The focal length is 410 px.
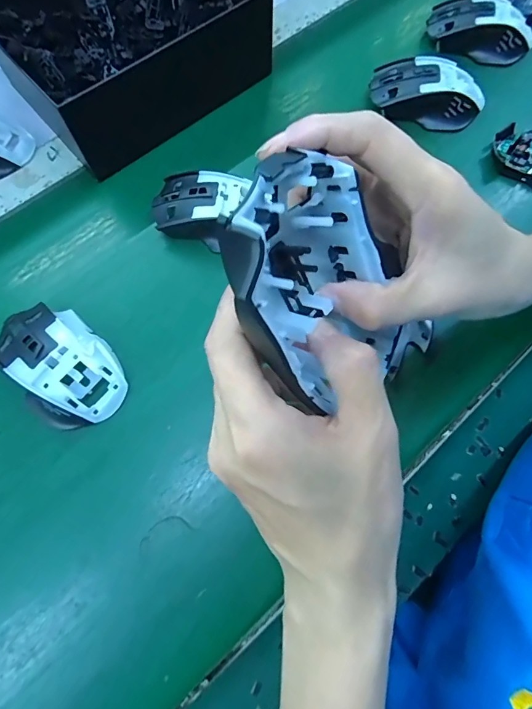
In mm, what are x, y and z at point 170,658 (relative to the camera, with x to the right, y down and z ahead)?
(-62, 191, 281)

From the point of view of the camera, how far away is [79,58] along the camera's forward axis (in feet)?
1.192

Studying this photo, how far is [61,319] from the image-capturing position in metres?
0.314

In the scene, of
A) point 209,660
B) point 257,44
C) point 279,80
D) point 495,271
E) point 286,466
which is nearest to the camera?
point 286,466

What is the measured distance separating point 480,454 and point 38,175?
46.4 cm

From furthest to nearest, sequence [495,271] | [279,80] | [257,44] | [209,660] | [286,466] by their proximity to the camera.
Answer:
[279,80], [257,44], [209,660], [495,271], [286,466]

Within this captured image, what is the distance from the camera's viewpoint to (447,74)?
0.374 metres

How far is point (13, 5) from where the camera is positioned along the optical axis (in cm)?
34.0

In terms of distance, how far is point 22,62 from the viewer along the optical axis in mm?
333

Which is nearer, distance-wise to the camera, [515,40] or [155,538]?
[155,538]

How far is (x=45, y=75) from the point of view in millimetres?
340

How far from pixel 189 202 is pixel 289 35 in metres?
0.277

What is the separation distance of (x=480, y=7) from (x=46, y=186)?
0.488 metres

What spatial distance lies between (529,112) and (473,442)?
355 millimetres

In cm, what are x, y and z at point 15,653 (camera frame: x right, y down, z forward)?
(-16.0, 18.7, 27.6)

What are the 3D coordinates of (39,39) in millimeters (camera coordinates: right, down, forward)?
(-220, -308, 356)

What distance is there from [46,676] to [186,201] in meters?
0.346

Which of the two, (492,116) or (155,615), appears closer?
(155,615)

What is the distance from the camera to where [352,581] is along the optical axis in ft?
0.525

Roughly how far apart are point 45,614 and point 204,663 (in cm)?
10.9

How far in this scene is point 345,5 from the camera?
454 millimetres

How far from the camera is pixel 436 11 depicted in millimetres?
421
